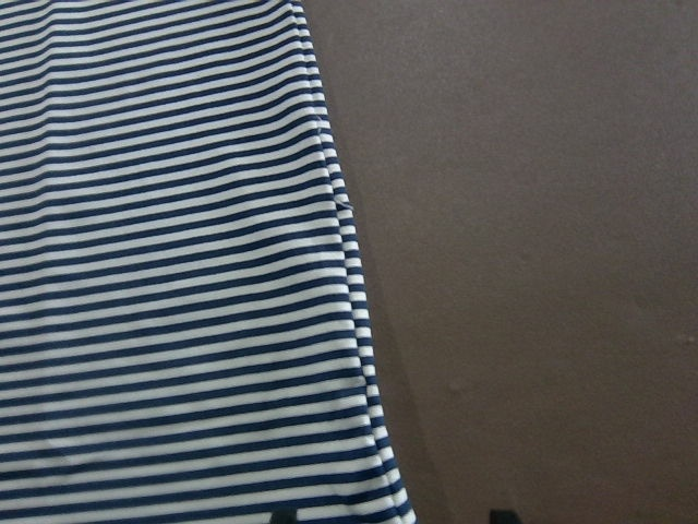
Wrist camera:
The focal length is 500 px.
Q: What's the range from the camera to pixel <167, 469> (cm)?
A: 16.4cm
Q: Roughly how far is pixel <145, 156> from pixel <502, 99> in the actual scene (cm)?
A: 14.1cm
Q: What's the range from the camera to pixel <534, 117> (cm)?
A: 18.8cm
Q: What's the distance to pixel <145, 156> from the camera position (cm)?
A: 20.1cm
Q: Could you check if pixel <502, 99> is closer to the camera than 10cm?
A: no
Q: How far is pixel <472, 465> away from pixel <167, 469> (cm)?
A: 9.8cm
